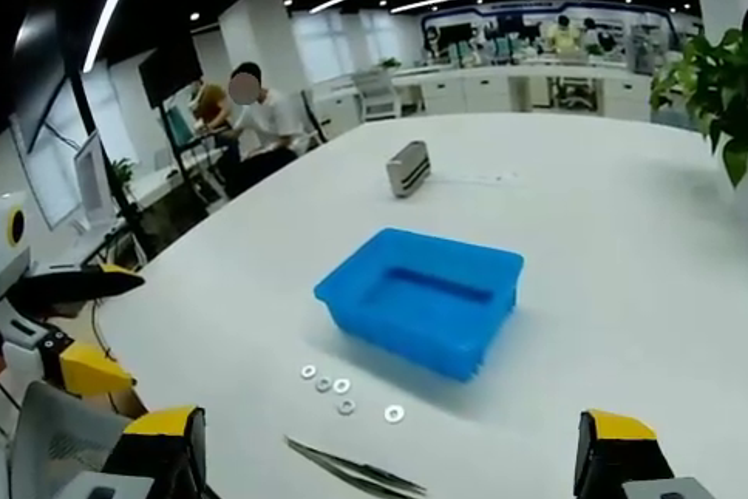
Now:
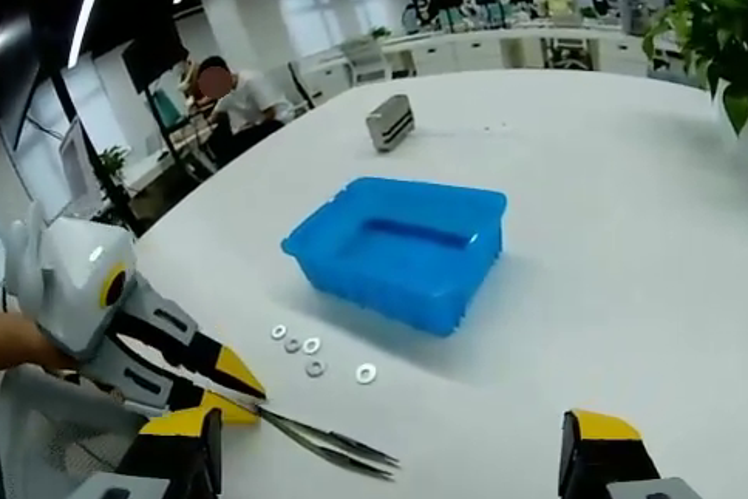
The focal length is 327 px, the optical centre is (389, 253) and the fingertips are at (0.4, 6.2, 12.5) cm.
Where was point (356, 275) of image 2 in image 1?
[383, 323]
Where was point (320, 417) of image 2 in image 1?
[353, 452]
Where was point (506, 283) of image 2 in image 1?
[519, 333]
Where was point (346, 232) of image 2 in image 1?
[372, 279]
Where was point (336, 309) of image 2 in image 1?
[364, 353]
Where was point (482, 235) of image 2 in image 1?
[501, 292]
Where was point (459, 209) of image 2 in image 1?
[480, 267]
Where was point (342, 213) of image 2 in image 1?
[368, 262]
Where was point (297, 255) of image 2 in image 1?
[327, 301]
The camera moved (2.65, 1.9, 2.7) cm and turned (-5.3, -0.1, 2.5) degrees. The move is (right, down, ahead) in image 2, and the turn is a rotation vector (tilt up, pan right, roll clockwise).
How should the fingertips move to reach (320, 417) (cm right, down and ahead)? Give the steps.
In image 1: (353, 452)
Lens distortion: too large to triangulate
Depth by eye ≈ 20.1 cm
Right of the camera ≈ -4.7 cm
Down from the camera ≈ 11.4 cm
From the fingertips = (right, down, depth) - fingertips = (-4.7, 11.4, 20.1) - (0.4, 6.2, 12.5) = (-5.1, 5.2, 7.6) cm
Between the fingers? no
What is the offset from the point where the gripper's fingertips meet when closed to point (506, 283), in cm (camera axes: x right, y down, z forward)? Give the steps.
In image 1: (519, 333)
Lens distortion: too large to triangulate
Depth by eye ≈ 24.9 cm
Right of the camera ≈ 9.3 cm
Down from the camera ≈ 2.4 cm
From the fingertips = (right, down, depth) - fingertips = (9.3, 2.4, 24.9) - (0.4, 6.2, 12.5) = (8.9, -3.8, 12.4) cm
Between the fingers? no
